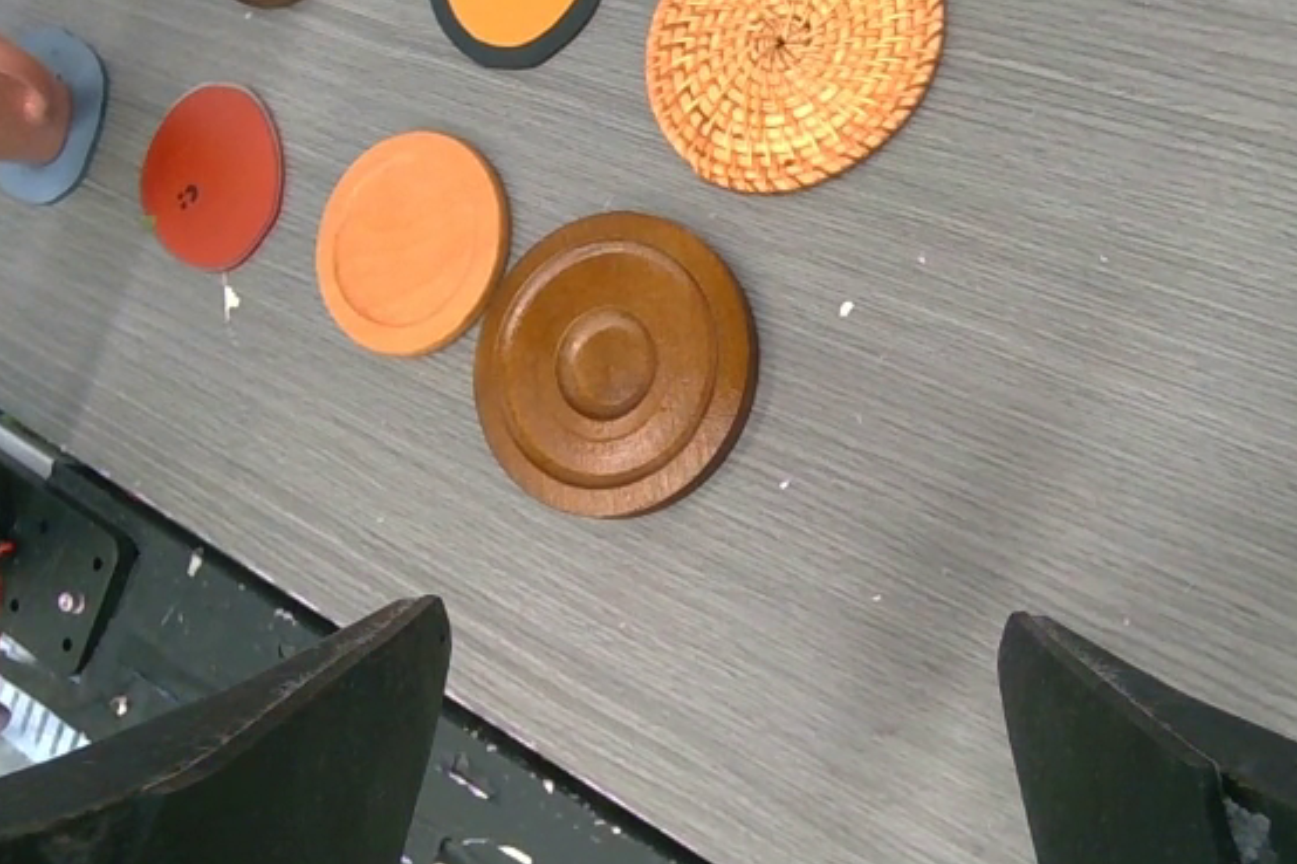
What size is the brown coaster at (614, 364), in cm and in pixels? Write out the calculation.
Real size ≈ 10.8 cm
Opposite edges: (614, 214), (614, 516)
Size in pixels = 516 − 214 = 302 px
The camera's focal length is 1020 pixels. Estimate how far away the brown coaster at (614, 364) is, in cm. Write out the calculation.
Depth = focal length × real size ÷ size in pixels = 1020 × 10.8 ÷ 302 = 36.5 cm
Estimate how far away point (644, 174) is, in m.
0.369
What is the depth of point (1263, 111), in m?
0.297
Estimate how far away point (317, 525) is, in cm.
41.6
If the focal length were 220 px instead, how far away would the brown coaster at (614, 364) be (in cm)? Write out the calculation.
Depth = focal length × real size ÷ size in pixels = 220 × 10.8 ÷ 302 = 7.9 cm
